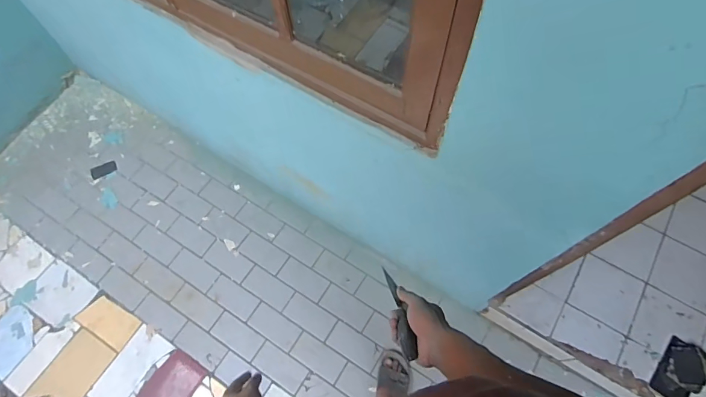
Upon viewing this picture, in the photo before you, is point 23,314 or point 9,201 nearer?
point 23,314

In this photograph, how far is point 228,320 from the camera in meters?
1.547

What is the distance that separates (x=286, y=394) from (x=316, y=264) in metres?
0.471

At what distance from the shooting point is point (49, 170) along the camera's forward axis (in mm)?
1799

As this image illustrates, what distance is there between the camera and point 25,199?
5.730 ft

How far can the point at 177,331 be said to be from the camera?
1.537 meters

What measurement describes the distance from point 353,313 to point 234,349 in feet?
1.492

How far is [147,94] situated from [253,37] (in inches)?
42.02

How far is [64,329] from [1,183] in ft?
2.419

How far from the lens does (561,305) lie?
1387 millimetres

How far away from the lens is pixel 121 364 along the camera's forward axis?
1.481m

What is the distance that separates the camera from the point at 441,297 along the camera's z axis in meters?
1.519

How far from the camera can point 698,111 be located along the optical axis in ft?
1.560

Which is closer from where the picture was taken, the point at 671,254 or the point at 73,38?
the point at 671,254

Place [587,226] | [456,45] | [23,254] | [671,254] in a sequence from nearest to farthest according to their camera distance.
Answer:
[456,45] < [587,226] < [671,254] < [23,254]

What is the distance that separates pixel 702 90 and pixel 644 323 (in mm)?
1185

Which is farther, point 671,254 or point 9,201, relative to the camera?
point 9,201

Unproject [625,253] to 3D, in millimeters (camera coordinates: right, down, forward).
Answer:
(953, 193, 1441)

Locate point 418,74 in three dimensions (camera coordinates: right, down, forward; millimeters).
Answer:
(119, -225, 745)

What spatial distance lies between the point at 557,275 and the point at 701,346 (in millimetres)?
466

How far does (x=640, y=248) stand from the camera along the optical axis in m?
1.449

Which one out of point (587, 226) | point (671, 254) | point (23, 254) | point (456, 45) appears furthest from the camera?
point (23, 254)

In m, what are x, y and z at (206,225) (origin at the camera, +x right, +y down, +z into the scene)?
(-0.605, 0.111, 1.701)
